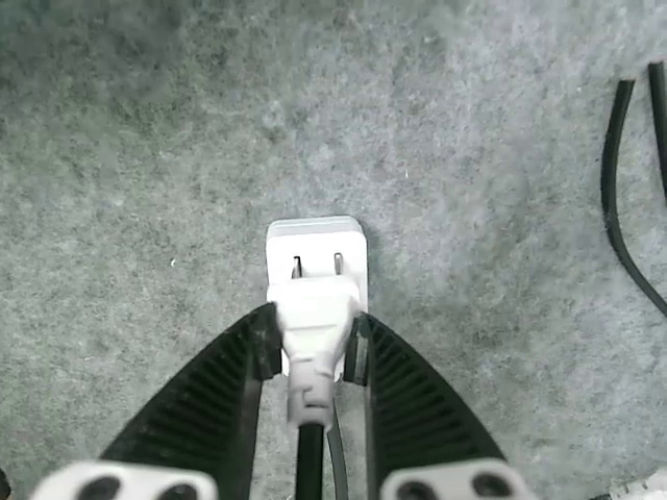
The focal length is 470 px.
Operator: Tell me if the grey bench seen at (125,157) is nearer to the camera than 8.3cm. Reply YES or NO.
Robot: NO
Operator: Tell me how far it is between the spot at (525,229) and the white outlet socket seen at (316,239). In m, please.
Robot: Looks like 0.073m.
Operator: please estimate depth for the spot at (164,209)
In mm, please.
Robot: Roughly 150mm.
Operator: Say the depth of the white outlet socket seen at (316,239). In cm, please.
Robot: Approximately 13.5cm.
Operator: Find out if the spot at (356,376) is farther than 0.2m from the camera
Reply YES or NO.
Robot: NO
